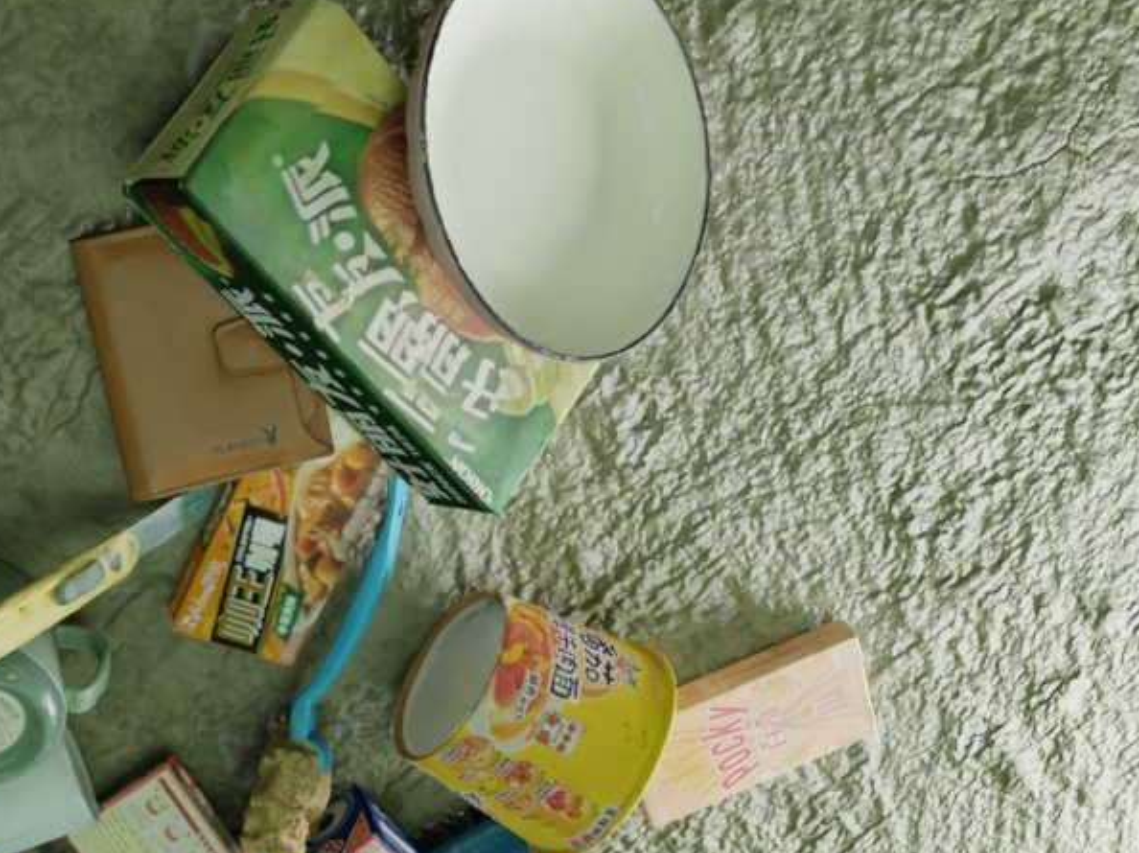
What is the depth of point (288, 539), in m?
0.933
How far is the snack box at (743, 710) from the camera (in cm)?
110.2
